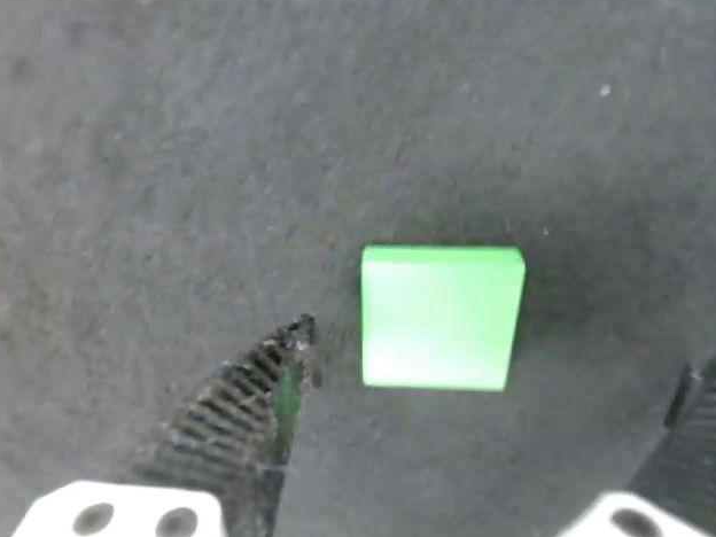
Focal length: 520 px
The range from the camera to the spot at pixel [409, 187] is 11.9 cm.
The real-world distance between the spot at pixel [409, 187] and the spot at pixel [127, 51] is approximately 6.6 cm.
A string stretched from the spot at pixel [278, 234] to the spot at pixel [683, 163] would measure 9.2 cm.
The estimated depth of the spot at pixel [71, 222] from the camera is 12.5 cm.
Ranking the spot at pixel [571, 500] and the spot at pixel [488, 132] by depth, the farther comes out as the spot at pixel [571, 500].
